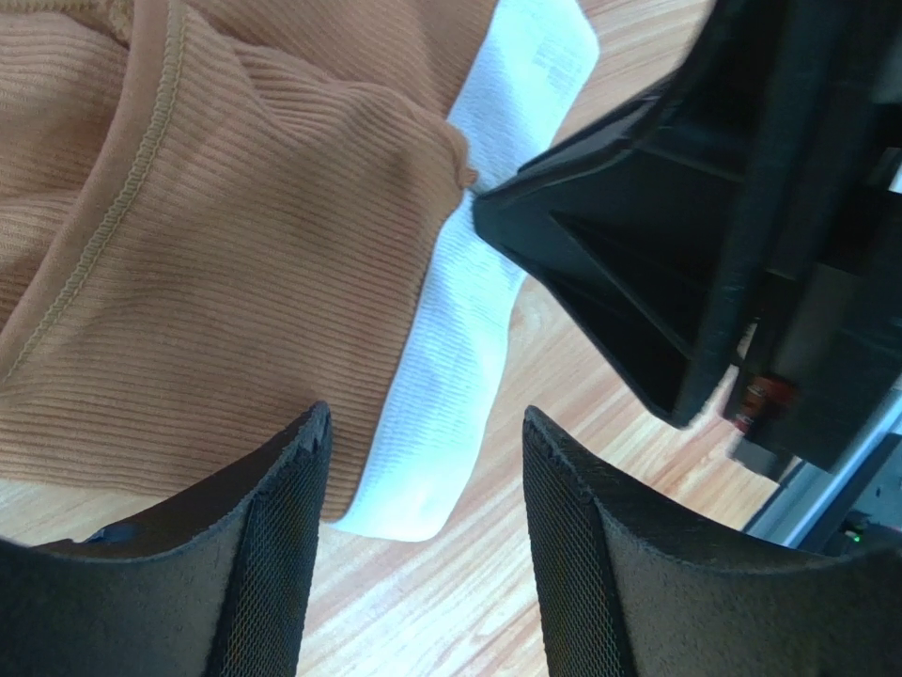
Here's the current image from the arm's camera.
What distance is the brown ribbed-fabric underwear from the robot's fingertips, in centimetres? Don't use digits.
Answer:
eight centimetres
